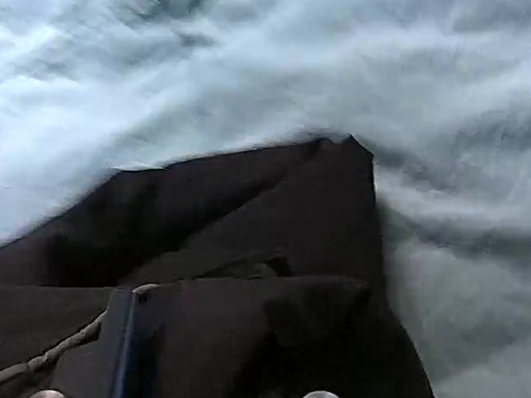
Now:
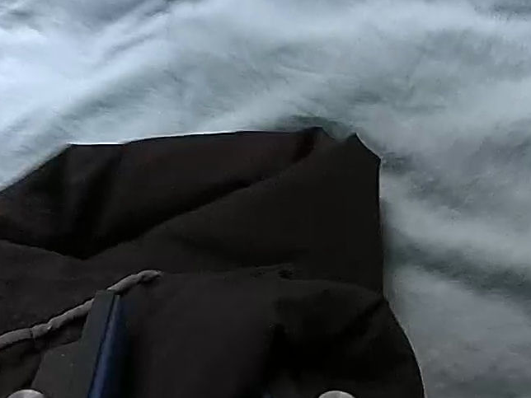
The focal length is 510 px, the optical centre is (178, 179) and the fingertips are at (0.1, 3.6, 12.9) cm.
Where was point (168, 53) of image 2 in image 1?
[193, 91]
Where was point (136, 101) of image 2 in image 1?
[169, 133]
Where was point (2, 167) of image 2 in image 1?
[49, 197]
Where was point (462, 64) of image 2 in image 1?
[435, 74]
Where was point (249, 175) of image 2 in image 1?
[269, 178]
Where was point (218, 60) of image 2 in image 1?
[236, 93]
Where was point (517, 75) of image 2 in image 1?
[480, 77]
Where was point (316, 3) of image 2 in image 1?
[313, 39]
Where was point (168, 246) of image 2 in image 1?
[207, 245]
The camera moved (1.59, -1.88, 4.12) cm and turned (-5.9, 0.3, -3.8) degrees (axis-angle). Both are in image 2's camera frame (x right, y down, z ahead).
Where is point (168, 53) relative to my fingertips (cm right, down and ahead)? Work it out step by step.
Same point in image 1: (193, 91)
Lens distortion: small
With the camera's turn undone = (193, 91) rotated by (5.9, -0.3, 3.8) degrees = (198, 37)
Shift in x = 198 − 168 = 30 px
Pixels from centre = 198 − 178 = 20 px
Depth = (focal length × move right − pixels from centre × move ahead) / shift = (510 × 1.59 − 20 × 4.12) / 30 = (810.9 − 82.4) / 30 = 728.5 / 30 = 24.3 cm
Right of the camera ≈ -0.5 cm
Down from the camera ≈ -6.2 cm
From the fingertips = (right, down, depth) − fingertips = (-0.5, -6.2, 24.3) − (0.1, 3.6, 12.9) = (-0.6, -9.8, 11.4) cm
Would the fingertips close on that exact spot? no
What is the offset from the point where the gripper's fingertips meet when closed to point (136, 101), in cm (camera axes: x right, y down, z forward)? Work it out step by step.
Same point in image 1: (169, 133)
Lens distortion: small
With the camera's turn undone = (169, 133) rotated by (5.9, -0.3, 3.8) degrees = (171, 79)
Shift in x = 171 − 136 = 35 px
Pixels from centre = 171 − 178 = -7 px
Depth = (focal length × move right − pixels from centre × move ahead) / shift = (510 × 1.59 − (-7) × 4.12) / 35 = (810.9 − (-28.84)) / 35 = 839.74 / 35 = 24.0 cm
Right of the camera = (x − centre x) × depth / focal length = (136 − 178) × 24.0 / 510 = -2.0 cm
Down from the camera = (y − centre y) × depth / focal length = (101 − 179) × 24.0 / 510 = -3.7 cm
From the fingertips = (right, down, depth) − fingertips = (-2.0, -3.7, 24.0) − (0.1, 3.6, 12.9) = (-2.1, -7.3, 11.1) cm
Would the fingertips close on that exact spot? no
